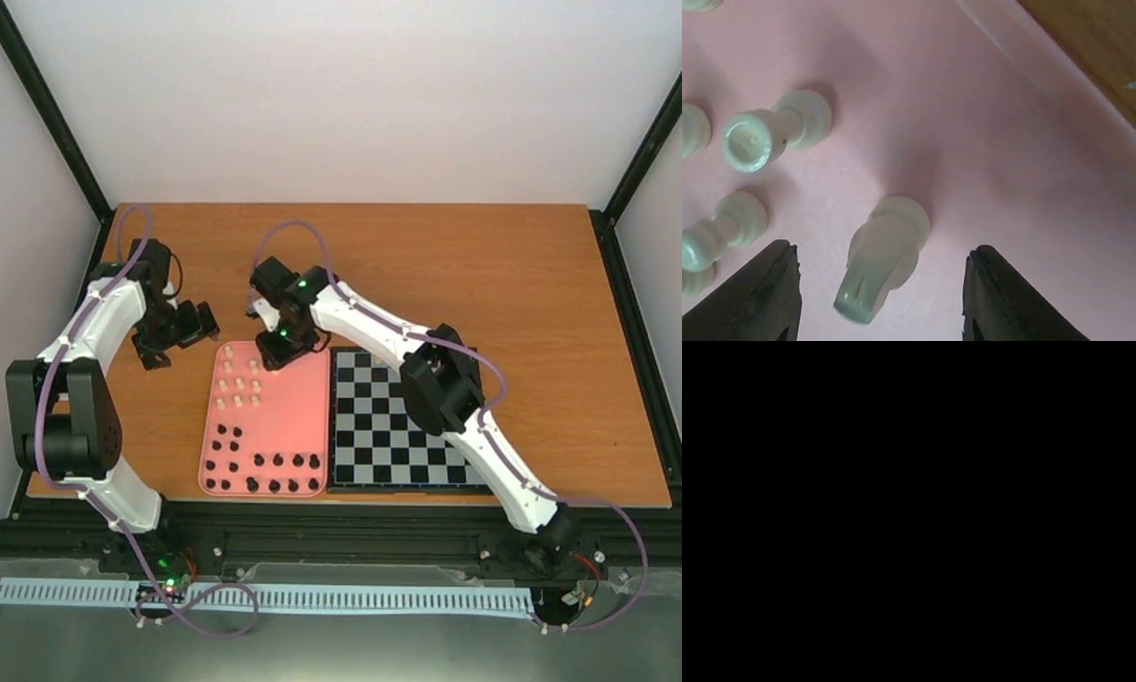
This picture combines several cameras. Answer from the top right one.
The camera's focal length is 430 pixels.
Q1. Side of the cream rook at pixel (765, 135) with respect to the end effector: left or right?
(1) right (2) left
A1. 2

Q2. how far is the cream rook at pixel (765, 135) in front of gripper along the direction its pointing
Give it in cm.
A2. 1.0 cm

